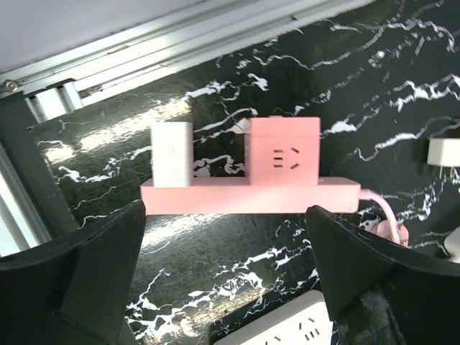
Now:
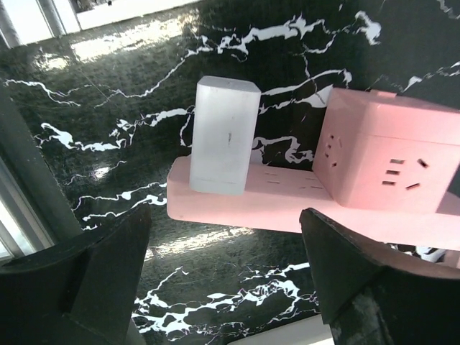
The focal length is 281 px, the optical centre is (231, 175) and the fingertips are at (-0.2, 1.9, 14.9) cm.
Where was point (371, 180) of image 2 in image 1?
[265, 165]
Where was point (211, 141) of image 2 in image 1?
[162, 154]
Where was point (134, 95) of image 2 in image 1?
[118, 141]
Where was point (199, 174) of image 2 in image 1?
[158, 176]
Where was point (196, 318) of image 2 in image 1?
[182, 319]
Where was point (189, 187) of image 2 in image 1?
[154, 187]
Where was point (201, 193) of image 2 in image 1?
[162, 189]
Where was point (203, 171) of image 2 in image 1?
[160, 173]
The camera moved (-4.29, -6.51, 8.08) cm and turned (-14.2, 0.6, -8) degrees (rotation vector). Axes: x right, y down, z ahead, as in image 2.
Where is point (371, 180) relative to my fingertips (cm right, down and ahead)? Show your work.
In image 1: (265, 165)
Lens distortion: small
Corrected for the turn = (265, 165) rotated by (14.2, -0.6, 8) degrees = (269, 98)
Disparity in x = 269 - 371 = -102 px
Pixels from centre = 269 - 231 = 38 px
Depth = (focal length * move right - pixels from centre * move ahead) / disparity = (281 * (-4.29) - 38 * 8.08) / (-102) = (-1205.49 - 307.04) / (-102) = -1512.53 / (-102) = 14.8 cm
Right of the camera = (x - centre x) * depth / focal length = (371 - 231) * 14.8 / 281 = 7.4 cm
Down from the camera = (y - centre y) * depth / focal length = (180 - 175) * 14.8 / 281 = 0.3 cm
Offset = (right, down, depth) - fingertips = (7.4, 0.3, 14.8) - (-0.2, 1.9, 14.9) = (7.6, -1.6, -0.1) cm
Would the fingertips close on that exact spot? no
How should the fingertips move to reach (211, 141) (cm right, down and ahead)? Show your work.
In image 1: (162, 154)
Lens distortion: small
Corrected for the turn = (162, 154) rotated by (14.2, -0.6, 8) degrees = (164, 71)
Disparity in y = 71 - 141 = -70 px
Pixels from centre = 71 - 175 = -104 px
Depth = (focal length * move down - pixels from centre * move ahead) / disparity = (281 * (-6.51) - (-104) * 8.08) / (-70) = (-1829.31 - (-840.32)) / (-70) = -988.99 / (-70) = 14.1 cm
Right of the camera = (x - centre x) * depth / focal length = (211 - 231) * 14.1 / 281 = -1.0 cm
Down from the camera = (y - centre y) * depth / focal length = (141 - 175) * 14.1 / 281 = -1.7 cm
Offset = (right, down, depth) - fingertips = (-1.0, -1.7, 14.1) - (-0.2, 1.9, 14.9) = (-0.8, -3.6, -0.8) cm
Would the fingertips close on that exact spot? no
